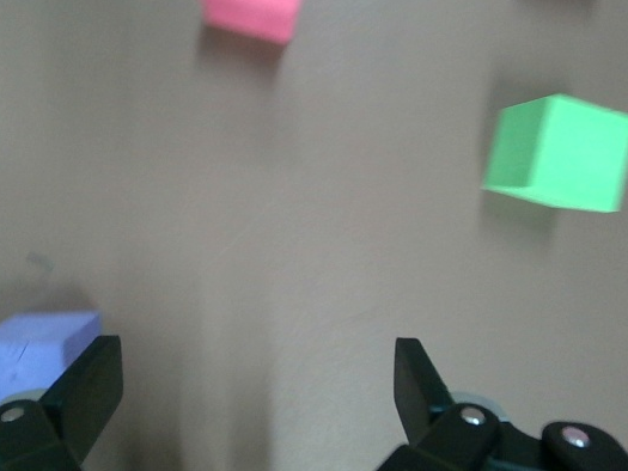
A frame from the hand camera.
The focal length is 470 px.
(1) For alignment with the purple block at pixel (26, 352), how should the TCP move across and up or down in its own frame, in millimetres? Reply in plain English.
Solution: The in-plane displacement from the gripper axis to the purple block at pixel (26, 352) amounts to 142 mm to the left and 42 mm down.
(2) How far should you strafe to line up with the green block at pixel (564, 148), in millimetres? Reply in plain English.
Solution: The lateral move that lines the hand up with the green block at pixel (564, 148) is 184 mm to the right.
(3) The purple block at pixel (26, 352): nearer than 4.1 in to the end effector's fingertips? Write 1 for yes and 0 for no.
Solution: 0
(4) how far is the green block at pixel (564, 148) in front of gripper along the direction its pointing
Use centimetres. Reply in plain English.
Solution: The fingertips would draw level with the green block at pixel (564, 148) after a forward move of 13.3 cm.
